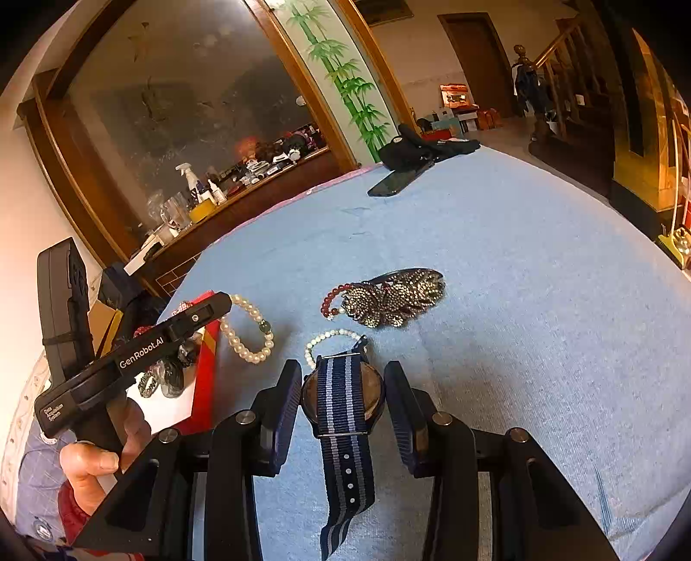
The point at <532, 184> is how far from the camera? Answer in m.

0.307 meters, roughly.

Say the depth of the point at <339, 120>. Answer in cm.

Roughly 82.5 centimeters from the viewpoint.

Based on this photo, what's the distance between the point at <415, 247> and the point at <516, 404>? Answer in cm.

That's roughly 22.7 centimeters.

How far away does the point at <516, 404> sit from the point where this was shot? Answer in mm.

The depth is 141 millimeters.

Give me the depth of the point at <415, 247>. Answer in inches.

Its depth is about 12.6 inches.

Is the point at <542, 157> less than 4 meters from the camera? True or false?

True.

